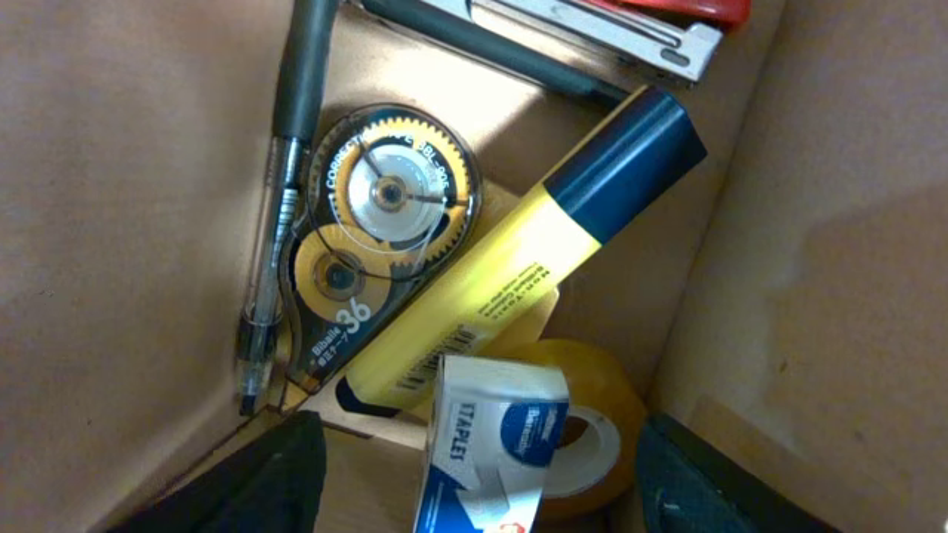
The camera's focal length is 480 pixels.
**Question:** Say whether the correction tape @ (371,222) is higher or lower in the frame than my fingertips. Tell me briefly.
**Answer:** In the frame, the correction tape @ (371,222) appears higher than the fingertips.

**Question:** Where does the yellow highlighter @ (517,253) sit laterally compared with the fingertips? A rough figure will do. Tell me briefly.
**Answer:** 1 centimetre right to line up with the yellow highlighter @ (517,253).

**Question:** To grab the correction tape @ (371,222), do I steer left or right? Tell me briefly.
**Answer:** Going by the photo, left.

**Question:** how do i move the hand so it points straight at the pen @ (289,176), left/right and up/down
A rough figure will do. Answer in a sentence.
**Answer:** Move 6 centimetres left and 3 centimetres up to align with the pen @ (289,176).

